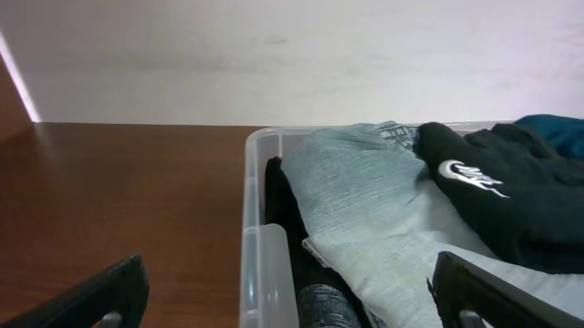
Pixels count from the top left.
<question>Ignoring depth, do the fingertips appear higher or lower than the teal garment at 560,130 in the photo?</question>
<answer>lower</answer>
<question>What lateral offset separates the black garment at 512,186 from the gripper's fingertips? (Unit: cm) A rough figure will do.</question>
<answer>right 13</answer>
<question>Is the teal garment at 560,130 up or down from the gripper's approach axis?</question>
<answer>down</answer>
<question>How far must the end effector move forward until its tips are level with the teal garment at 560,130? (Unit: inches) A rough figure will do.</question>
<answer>8</answer>
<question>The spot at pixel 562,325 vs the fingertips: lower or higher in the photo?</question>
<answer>lower</answer>
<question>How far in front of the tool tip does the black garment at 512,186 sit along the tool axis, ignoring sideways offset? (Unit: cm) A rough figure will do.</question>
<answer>8</answer>
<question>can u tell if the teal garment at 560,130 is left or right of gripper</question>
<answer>right</answer>
